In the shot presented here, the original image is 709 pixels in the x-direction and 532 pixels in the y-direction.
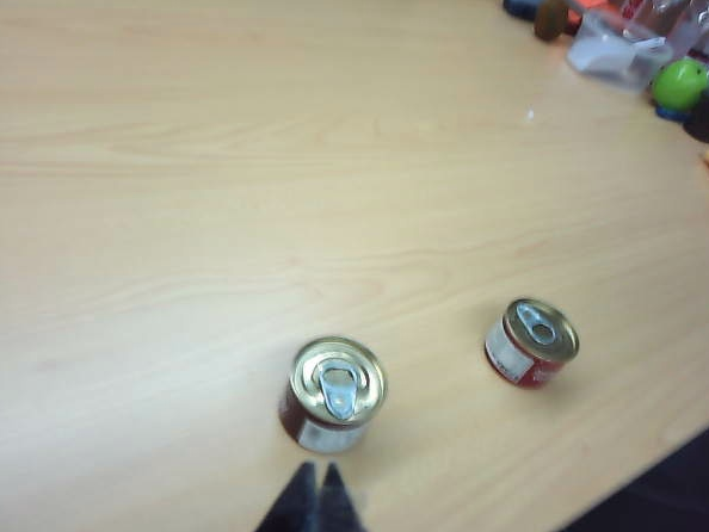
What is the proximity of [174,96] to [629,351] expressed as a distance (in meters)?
0.46

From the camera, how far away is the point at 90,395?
29.3 cm

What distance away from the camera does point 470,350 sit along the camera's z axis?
39.1 cm

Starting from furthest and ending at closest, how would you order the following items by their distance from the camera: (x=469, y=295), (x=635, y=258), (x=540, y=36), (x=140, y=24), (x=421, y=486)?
1. (x=540, y=36)
2. (x=140, y=24)
3. (x=635, y=258)
4. (x=469, y=295)
5. (x=421, y=486)

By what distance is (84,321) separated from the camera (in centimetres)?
32.3

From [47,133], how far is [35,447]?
0.875 ft

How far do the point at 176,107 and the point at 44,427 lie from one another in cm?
32.2

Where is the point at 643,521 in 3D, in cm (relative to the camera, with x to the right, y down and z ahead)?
(65.2, 57.7, 120.4)

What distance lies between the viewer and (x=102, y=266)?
354 mm

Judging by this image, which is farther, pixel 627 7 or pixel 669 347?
pixel 627 7

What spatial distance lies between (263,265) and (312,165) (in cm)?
14.4

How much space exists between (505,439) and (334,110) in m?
0.39

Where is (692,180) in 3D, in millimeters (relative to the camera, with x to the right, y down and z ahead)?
(457, -115, 723)

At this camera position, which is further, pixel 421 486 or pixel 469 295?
pixel 469 295

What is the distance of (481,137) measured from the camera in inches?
25.08

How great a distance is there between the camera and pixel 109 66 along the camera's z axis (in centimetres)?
52.2

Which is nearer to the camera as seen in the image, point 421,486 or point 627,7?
point 421,486

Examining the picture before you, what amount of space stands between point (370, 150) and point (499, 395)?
28.3cm

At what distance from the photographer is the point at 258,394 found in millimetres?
320

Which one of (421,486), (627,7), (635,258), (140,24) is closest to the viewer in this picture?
(421,486)

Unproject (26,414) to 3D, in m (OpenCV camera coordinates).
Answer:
(-0.163, 0.074, 0.277)

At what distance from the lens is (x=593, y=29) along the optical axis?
87.5 centimetres

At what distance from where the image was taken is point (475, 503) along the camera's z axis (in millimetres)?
308
